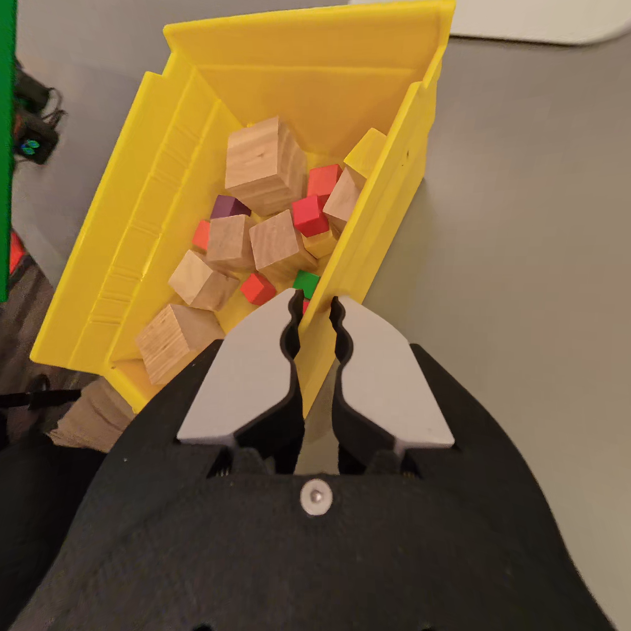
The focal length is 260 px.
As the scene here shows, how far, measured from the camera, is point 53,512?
25.2 cm

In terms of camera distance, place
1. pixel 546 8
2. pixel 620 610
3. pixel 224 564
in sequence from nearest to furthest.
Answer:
1. pixel 224 564
2. pixel 620 610
3. pixel 546 8

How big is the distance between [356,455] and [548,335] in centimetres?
15.9

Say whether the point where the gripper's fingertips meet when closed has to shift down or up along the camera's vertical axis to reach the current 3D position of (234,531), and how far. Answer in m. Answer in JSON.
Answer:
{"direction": "down", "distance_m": 0.046}

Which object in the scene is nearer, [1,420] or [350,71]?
[350,71]

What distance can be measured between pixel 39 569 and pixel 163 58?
61.5 centimetres

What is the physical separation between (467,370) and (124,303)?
0.948 feet

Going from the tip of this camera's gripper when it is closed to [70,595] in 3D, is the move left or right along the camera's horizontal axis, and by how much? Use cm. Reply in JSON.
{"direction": "left", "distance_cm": 3.8}

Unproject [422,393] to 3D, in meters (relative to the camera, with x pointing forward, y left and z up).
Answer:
(0.075, -0.030, -0.022)

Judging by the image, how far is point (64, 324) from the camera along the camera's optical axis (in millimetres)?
216

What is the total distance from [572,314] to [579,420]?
0.06 metres

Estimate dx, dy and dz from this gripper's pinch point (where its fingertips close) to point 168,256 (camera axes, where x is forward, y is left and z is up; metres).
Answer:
(0.111, 0.142, 0.047)

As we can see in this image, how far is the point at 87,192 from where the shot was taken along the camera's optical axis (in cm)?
43.5

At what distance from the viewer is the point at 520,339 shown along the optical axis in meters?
0.17

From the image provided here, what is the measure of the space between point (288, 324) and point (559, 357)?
0.17 metres

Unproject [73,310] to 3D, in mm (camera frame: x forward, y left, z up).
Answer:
(218, 199, 4)

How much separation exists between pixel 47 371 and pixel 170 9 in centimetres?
221.1

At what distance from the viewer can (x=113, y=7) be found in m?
0.49

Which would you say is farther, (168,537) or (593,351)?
(593,351)

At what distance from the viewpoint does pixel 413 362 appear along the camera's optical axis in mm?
85

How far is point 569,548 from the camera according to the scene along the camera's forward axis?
143 mm

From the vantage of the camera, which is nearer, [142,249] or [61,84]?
[142,249]

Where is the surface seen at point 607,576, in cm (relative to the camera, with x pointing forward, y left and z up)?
(13.6, -15.0, -13.4)

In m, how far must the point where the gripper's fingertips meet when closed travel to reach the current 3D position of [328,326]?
0.02

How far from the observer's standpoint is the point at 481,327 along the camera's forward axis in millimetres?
176

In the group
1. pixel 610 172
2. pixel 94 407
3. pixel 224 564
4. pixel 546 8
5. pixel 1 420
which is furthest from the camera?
pixel 1 420

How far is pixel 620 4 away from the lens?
0.17m
